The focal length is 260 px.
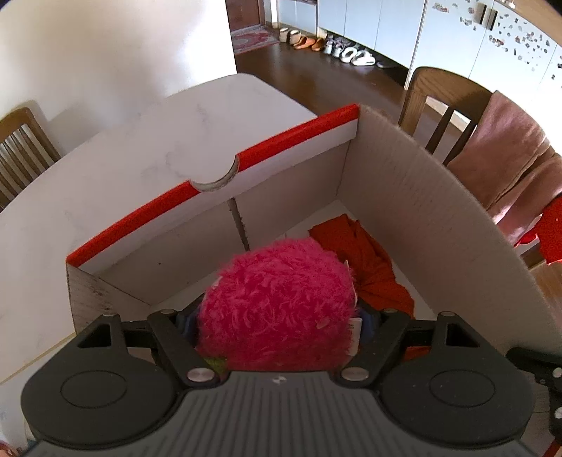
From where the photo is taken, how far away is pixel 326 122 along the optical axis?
0.149m

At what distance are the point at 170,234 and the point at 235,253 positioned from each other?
73 millimetres

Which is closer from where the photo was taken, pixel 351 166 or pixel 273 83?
pixel 351 166

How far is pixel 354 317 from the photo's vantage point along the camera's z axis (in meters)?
0.108

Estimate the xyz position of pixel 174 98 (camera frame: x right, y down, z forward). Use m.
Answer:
(-0.161, -0.210, 0.347)

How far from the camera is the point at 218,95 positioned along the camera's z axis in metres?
0.340

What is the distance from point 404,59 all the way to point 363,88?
1.279 feet

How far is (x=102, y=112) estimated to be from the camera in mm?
803

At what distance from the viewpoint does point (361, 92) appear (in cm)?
152.1

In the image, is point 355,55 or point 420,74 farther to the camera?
point 355,55

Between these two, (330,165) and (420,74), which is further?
(420,74)

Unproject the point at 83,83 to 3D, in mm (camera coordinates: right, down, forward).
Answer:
(-724, -561, 656)

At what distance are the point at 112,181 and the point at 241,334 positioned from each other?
280 millimetres

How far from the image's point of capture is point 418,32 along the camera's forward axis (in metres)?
1.109

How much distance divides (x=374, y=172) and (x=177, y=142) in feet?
0.783

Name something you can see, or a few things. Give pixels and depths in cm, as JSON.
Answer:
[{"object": "fluffy pink plush ball", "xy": [278, 302], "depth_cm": 10.2}, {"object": "white marble table", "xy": [141, 148], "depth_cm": 29.8}, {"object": "box", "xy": [422, 197], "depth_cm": 14.7}, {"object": "red cloth", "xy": [369, 260], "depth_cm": 17.5}]

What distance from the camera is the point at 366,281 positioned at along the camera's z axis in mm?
166

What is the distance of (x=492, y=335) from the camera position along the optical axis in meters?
0.124
